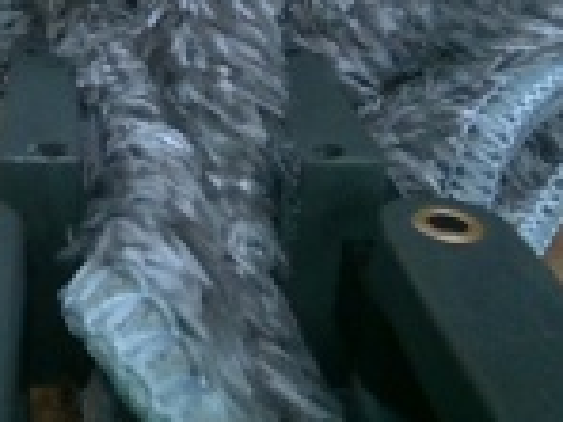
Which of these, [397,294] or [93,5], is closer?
[397,294]

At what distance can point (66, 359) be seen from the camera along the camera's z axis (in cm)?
8.6

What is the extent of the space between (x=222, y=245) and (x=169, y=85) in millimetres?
20

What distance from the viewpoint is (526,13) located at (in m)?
0.136

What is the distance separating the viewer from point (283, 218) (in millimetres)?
91

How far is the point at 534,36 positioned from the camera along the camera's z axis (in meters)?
0.133

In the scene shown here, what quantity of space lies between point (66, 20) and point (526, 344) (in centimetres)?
6.5

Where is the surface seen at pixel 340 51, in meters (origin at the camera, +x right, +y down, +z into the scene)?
(0.008, -0.024, 0.124)

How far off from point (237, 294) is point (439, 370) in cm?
2.3

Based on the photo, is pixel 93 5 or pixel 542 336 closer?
pixel 542 336

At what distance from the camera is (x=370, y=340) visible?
8.6cm

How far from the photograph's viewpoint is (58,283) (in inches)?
3.33

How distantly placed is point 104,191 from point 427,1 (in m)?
0.065

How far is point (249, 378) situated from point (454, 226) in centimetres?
2.4

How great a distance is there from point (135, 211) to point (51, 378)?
0.82 inches

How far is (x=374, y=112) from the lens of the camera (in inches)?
4.94

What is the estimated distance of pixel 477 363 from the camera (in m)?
0.066

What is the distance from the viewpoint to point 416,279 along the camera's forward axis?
75mm

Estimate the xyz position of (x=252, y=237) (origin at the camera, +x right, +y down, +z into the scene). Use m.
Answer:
(-0.003, 0.003, 0.089)

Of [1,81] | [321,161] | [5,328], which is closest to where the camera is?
[5,328]

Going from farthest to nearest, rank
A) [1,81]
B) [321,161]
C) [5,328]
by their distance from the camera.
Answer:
[1,81] > [321,161] > [5,328]

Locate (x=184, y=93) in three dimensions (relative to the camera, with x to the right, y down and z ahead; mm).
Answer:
(-11, -13, 92)
